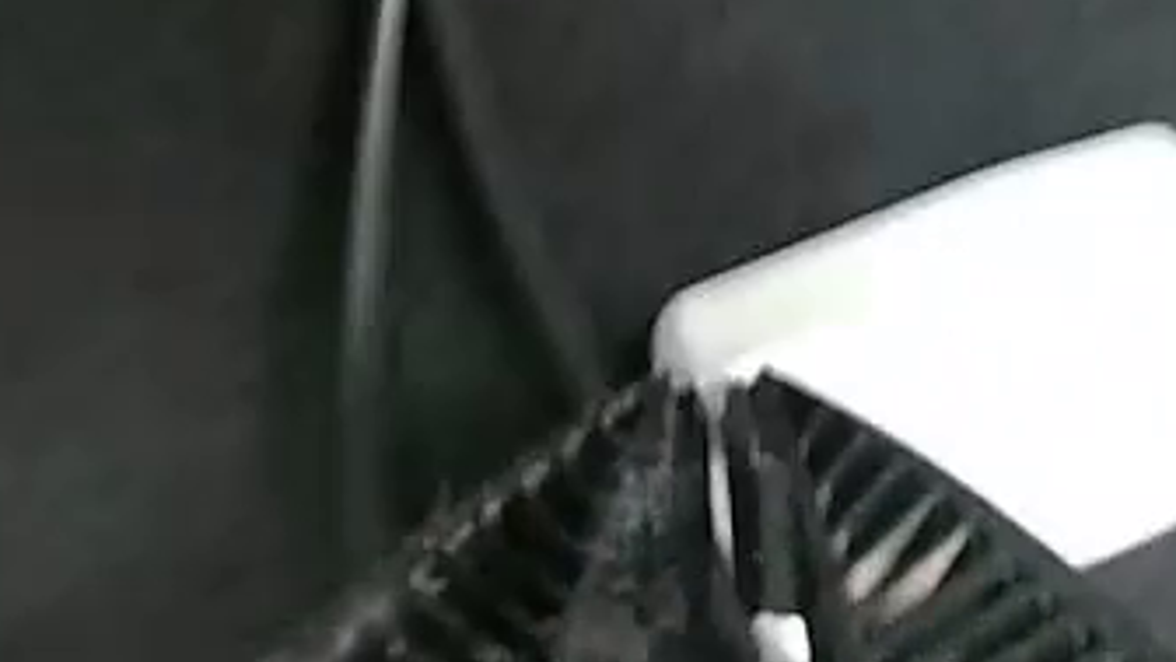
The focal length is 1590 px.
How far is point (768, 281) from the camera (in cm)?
13.8
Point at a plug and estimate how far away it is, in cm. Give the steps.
Position in the image: (1044, 327)
Edge pixels: (950, 185), (1101, 558)
Span in pixels = √((1101 - 950)² + (558 - 185)²) = 402 px
Actual span ≈ 3.8 cm
Depth = focal length · actual span / span in pixels = 1590 · 3.8 / 402 = 15.0 cm
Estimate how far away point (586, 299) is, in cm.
13.5
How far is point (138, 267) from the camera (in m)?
0.121
